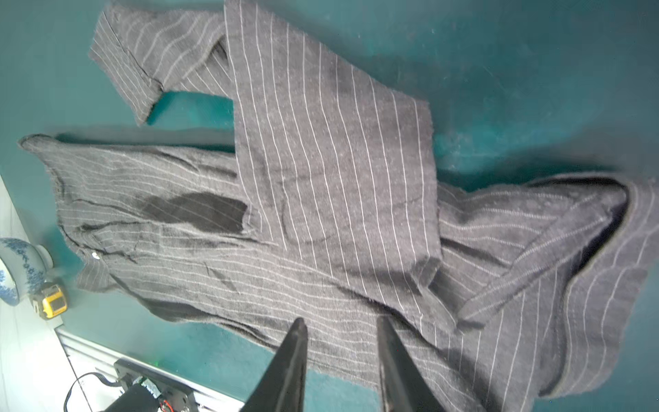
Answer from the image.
Relative to the end effector, the cloth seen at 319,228 falls on the left.
From the viewpoint of this photo, the cloth is 20.0 cm away.
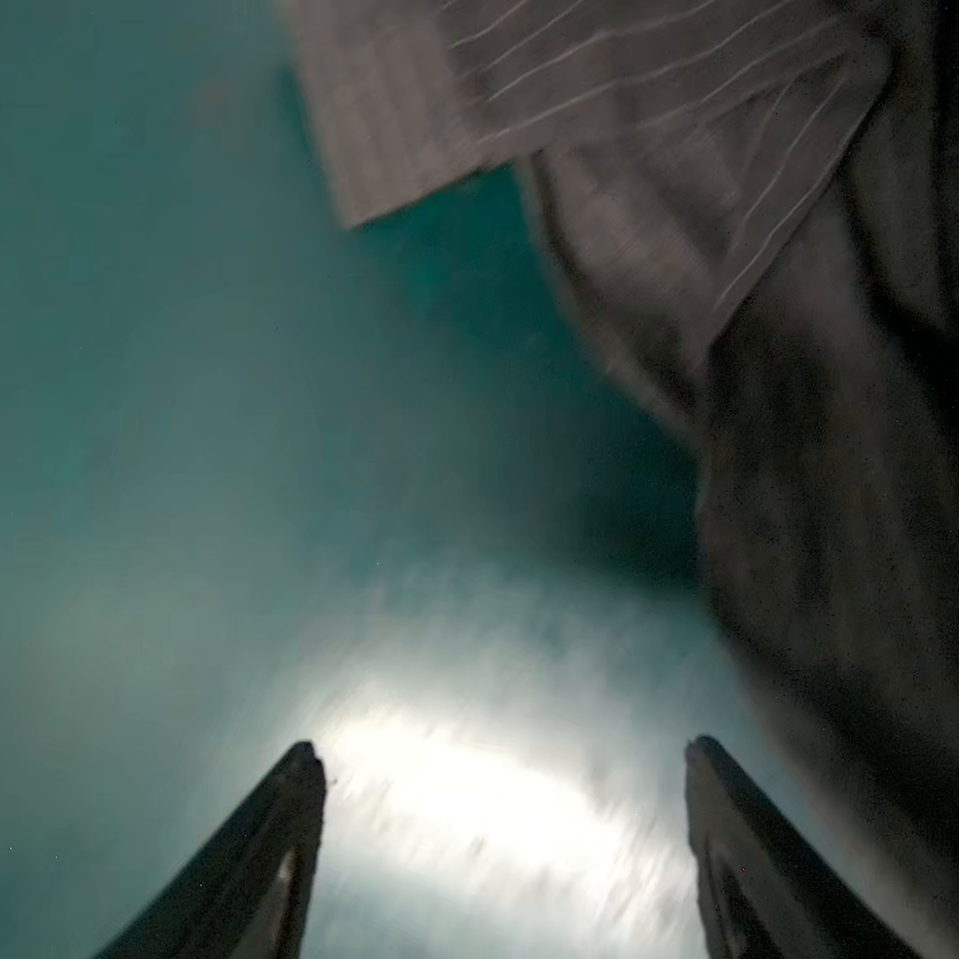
Relative to the end effector, the cloth seen at 890,237 falls on the right.
From the viewpoint of this photo, the cloth seen at 890,237 is 15.5 cm away.
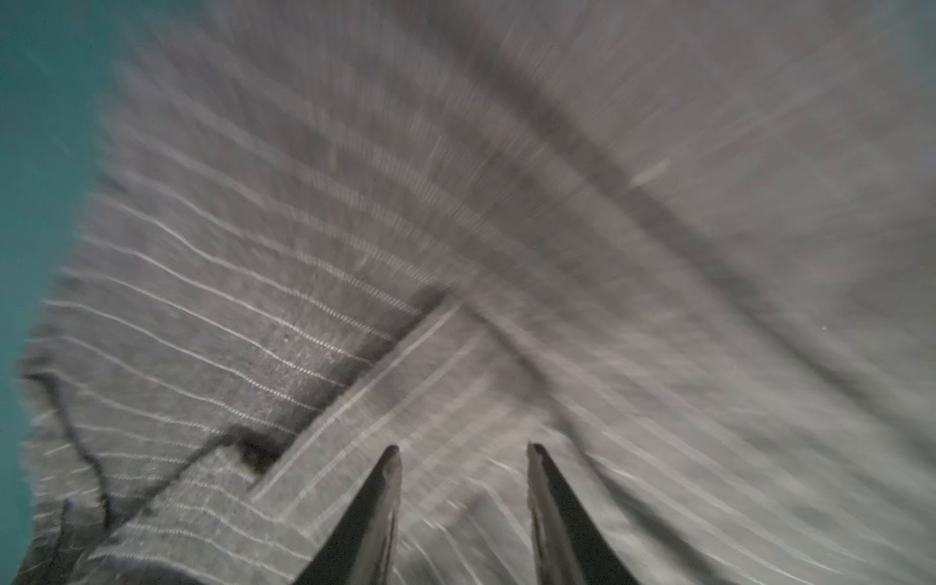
From the viewpoint of this photo, the pinstriped cloth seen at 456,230 is 10.1 cm away.
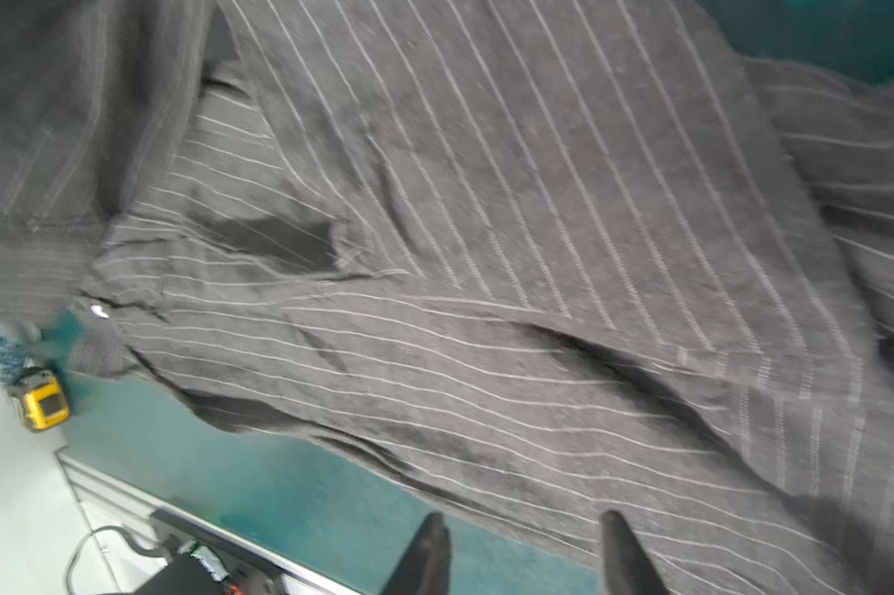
From the viewpoint of this photo, the cloth seen at 520,246 is 17.5 cm away.
